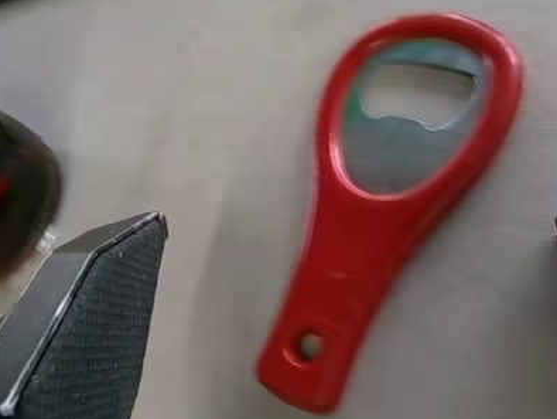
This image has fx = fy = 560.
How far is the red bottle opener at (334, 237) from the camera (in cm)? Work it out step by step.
Actual span ~ 7.9 cm
Edge pixels: (260, 356), (473, 19)
Span in pixels = sqrt((473 - 260)**2 + (356 - 19)**2) = 399 px
Distance = focal length * actual span / span in pixels = 560 * 7.9 / 399 = 11.1 cm
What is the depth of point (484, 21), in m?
0.117
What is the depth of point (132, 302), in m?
0.088
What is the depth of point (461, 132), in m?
0.106
